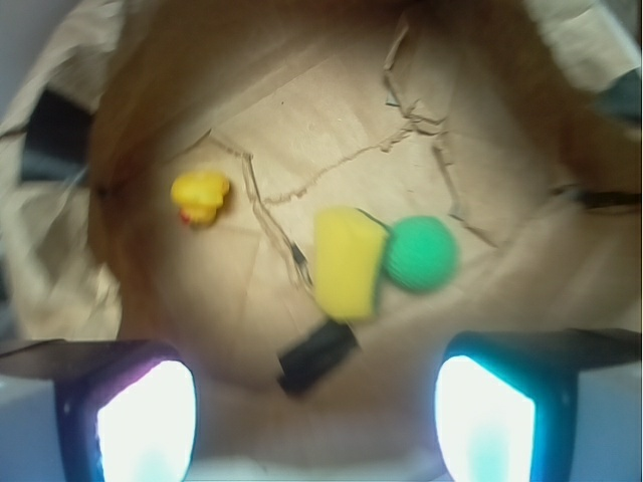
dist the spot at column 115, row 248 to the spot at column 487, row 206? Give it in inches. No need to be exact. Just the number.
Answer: 9
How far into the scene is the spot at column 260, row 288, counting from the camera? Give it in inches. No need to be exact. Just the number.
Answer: 8
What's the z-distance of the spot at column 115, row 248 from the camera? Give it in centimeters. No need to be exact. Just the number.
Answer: 21
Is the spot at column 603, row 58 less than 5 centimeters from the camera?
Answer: no
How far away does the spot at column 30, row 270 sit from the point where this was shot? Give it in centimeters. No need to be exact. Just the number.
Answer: 11
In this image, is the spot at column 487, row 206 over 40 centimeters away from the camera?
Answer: no
